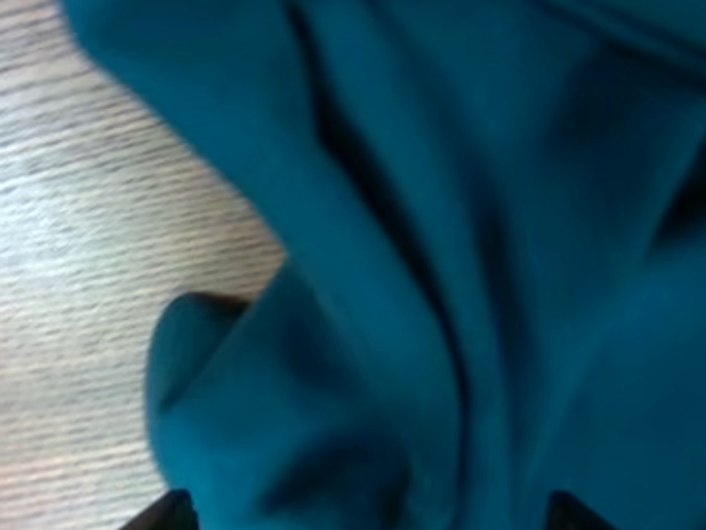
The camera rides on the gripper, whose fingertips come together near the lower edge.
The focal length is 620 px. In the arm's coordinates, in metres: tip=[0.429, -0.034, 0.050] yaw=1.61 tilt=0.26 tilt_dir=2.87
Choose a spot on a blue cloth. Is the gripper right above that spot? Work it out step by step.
Blue cloth: at (609, 178)
Going straight down, the gripper lands at: (354, 409)
Error right in the picture ~ 0.058 m
Error up in the picture ~ 0.051 m
Picture right, in the arm's axes = (cos(yaw), sin(yaw)) = (cos(1.61), sin(1.61)) = (-0.039, 0.999)
Picture up, in the arm's axes = (-sin(yaw), cos(yaw)) = (-0.999, -0.039)
Move = error right * picture right + error up * picture up = 0.058 * (-0.039, 0.999) + 0.051 * (-0.999, -0.039) = (-0.053, 0.056) m
Goal = tip + move = (0.429, -0.034) + (-0.053, 0.056) = (0.376, 0.022) m
Distance to move = sqrt((-0.053)**2 + 0.056**2) = 0.077 m
Lined up (within 0.02 m)? 0.077 >= 0.02, so no
